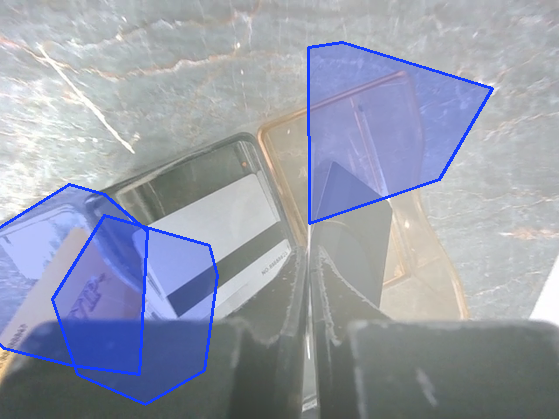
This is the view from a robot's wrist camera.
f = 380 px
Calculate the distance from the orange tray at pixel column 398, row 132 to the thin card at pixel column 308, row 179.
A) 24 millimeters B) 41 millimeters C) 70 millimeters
C
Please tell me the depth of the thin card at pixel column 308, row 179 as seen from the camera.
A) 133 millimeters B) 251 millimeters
B
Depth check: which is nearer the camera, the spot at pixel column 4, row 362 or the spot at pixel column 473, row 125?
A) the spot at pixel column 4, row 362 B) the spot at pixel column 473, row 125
A
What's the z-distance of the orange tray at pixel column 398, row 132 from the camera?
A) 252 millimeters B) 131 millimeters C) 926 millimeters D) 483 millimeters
A
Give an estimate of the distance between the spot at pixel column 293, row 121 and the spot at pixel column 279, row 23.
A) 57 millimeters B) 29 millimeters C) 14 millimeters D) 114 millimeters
A
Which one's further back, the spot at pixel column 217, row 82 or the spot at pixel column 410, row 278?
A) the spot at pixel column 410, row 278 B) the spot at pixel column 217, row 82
A
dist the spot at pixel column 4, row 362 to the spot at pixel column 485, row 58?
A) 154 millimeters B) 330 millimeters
B
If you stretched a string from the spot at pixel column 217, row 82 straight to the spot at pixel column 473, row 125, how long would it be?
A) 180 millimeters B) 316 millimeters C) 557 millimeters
A
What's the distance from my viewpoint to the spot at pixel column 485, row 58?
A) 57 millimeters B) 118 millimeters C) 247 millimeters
C
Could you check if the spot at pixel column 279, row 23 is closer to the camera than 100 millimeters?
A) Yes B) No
B
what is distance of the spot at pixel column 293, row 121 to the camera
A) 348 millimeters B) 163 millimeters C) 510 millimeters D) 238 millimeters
D
